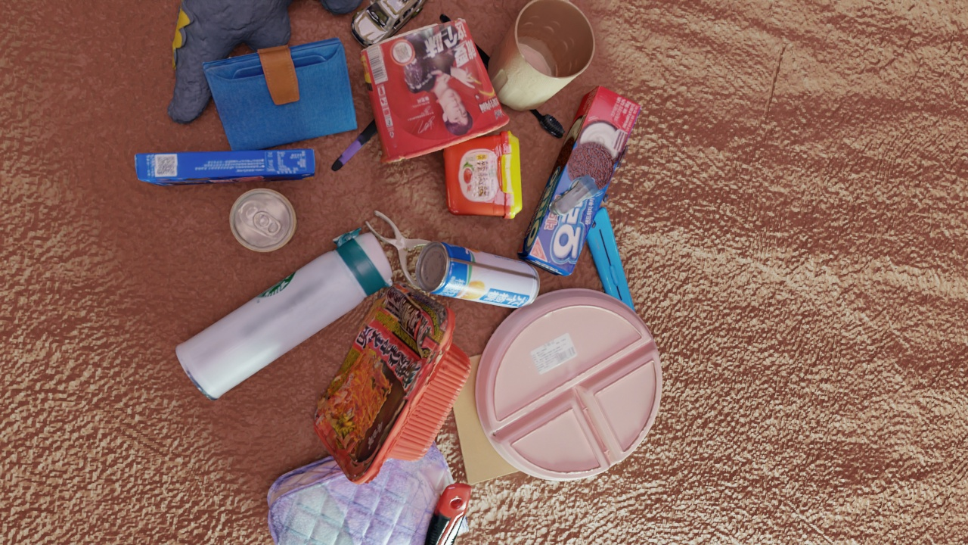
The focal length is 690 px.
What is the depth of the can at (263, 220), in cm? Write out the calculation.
Opposite edges: (229, 220), (297, 220)
Physical size: about 6.6 cm
Size in pixels = 297 - 229 = 68 px
Distance from the camera = focal length * physical size / size in pixels = 690 * 6.6 / 68 = 67.0 cm
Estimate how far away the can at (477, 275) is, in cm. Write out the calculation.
Opposite edges: (415, 264), (539, 290)
Physical size: about 13.4 cm
Size in pixels = sqrt((539 - 415)^2 + (290 - 264)^2) = 127 px
Distance from the camera = focal length * physical size / size in pixels = 690 * 13.4 / 127 = 72.8 cm
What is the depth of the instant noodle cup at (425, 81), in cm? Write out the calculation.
Opposite edges: (374, 116), (490, 78)
Physical size: about 12.1 cm
Size in pixels = sqrt((490 - 374)^2 + (116 - 78)^2) = 122 px
Distance from the camera = focal length * physical size / size in pixels = 690 * 12.1 / 122 = 68.4 cm
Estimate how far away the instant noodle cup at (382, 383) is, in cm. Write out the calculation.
Opposite edges: (446, 306), (348, 480)
Physical size: about 20.1 cm
Size in pixels = sqrt((446 - 348)^2 + (480 - 306)^2) = 200 px
Distance from the camera = focal length * physical size / size in pixels = 690 * 20.1 / 200 = 69.3 cm
